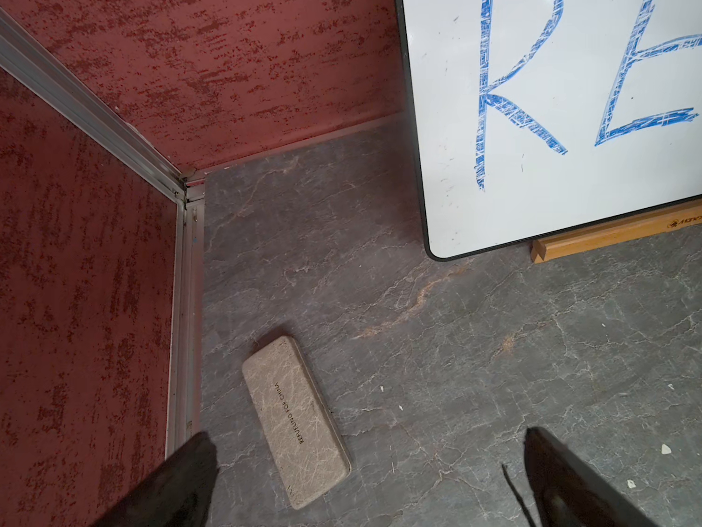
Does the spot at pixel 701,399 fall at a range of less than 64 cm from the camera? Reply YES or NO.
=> YES
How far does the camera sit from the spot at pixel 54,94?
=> around 40 cm
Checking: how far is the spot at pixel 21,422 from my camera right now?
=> around 31 cm
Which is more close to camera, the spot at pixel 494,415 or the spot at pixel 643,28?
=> the spot at pixel 643,28
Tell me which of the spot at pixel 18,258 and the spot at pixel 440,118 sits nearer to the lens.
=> the spot at pixel 440,118
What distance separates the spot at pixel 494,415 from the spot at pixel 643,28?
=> around 34 cm
